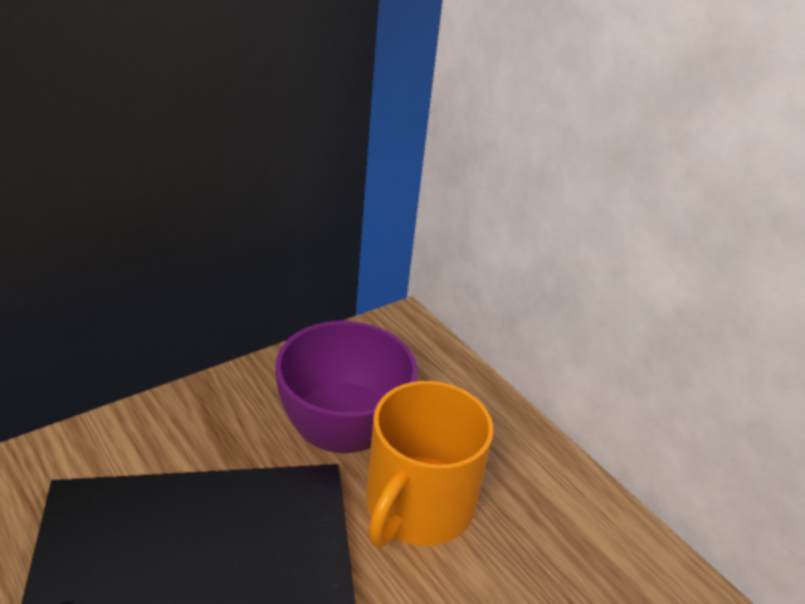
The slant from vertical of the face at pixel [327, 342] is 9°.
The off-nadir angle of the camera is 53°.
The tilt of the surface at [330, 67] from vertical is 0°.
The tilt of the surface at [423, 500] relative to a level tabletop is 90°.
